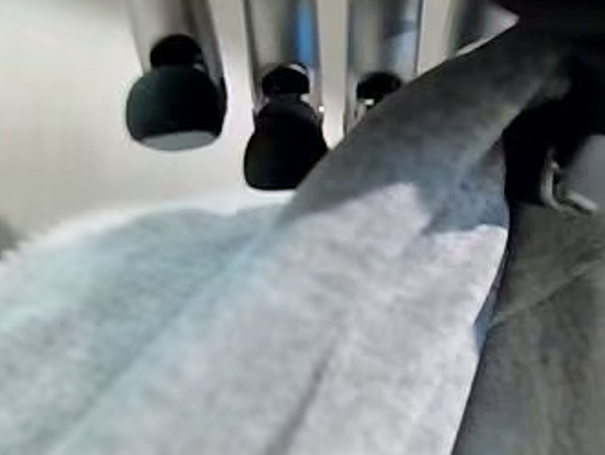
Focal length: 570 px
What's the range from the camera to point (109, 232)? 11 centimeters
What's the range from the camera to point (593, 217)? 10 centimeters
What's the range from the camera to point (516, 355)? 11 centimeters
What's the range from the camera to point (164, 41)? 12 centimeters
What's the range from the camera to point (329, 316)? 9 centimeters
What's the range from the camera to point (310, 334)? 8 centimeters
